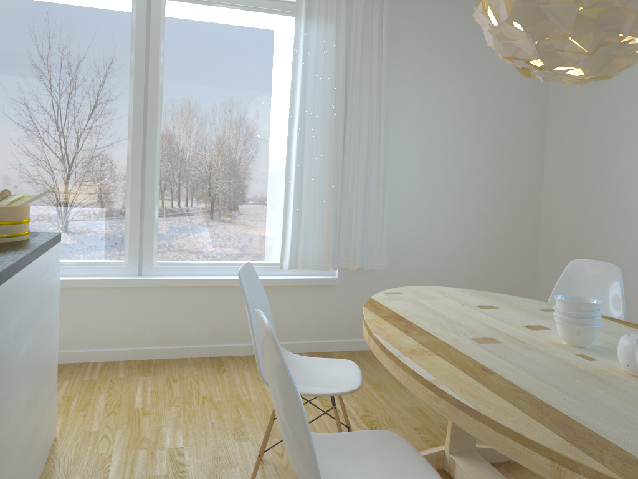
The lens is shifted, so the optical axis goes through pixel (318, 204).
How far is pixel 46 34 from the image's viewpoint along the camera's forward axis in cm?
345

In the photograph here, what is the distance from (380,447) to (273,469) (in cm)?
91

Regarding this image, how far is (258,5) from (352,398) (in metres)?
2.62

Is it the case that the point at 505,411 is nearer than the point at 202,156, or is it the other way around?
the point at 505,411

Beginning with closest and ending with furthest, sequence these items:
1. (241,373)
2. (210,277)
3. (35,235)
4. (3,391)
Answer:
(3,391) < (35,235) < (241,373) < (210,277)

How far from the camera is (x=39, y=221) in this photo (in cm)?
351

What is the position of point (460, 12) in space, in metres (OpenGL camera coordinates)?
(1.07, 1.45, -4.14)

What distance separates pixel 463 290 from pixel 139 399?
1.83 metres

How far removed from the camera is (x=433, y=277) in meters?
4.21

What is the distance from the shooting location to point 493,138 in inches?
169

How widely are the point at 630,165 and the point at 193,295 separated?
3020 mm

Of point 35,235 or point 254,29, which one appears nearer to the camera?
point 35,235

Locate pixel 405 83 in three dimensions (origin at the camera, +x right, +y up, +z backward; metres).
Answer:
(0.64, 0.89, -4.05)

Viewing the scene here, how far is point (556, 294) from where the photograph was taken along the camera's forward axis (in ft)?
9.56

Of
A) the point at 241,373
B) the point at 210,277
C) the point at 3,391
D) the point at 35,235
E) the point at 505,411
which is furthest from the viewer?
the point at 210,277

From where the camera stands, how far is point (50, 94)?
3.48m

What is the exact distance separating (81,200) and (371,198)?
1951mm

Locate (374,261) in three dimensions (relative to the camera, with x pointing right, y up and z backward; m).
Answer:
(0.40, -0.41, -3.99)

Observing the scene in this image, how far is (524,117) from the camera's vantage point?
14.3ft

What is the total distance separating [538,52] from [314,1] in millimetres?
2431

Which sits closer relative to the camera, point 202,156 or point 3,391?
point 3,391

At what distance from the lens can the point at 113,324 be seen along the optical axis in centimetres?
358

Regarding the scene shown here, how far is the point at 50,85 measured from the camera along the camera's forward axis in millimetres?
3479
